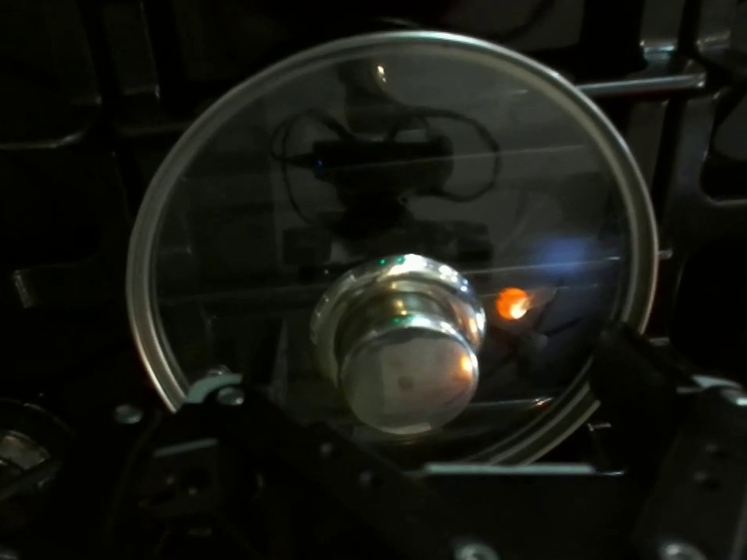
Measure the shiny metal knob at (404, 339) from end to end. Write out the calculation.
True span ≈ 5.8 cm
Edge pixels: (351, 271), (460, 412)
Apparent span = √((460 - 351)² + (412 - 271)²) = 178 px
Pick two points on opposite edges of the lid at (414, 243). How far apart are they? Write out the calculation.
True span ≈ 18.4 cm
Edge pixels: (150, 185), (651, 295)
Apparent span = √((651 - 150)² + (295 - 185)²) = 513 px
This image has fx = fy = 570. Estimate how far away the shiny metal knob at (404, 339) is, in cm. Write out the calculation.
Depth = focal length × true span / apparent span = 570 × 5.8 / 178 = 18.6 cm
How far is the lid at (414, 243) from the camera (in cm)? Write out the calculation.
Depth = focal length × true span / apparent span = 570 × 18.4 / 513 = 20.4 cm
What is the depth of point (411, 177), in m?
0.210
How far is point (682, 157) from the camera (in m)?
0.228
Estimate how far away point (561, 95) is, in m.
0.179
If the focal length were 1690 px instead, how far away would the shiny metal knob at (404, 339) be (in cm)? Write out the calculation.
Depth = focal length × true span / apparent span = 1690 × 5.8 / 178 = 55.1 cm
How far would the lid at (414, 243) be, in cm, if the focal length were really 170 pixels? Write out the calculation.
Depth = focal length × true span / apparent span = 170 × 18.4 / 513 = 6.1 cm
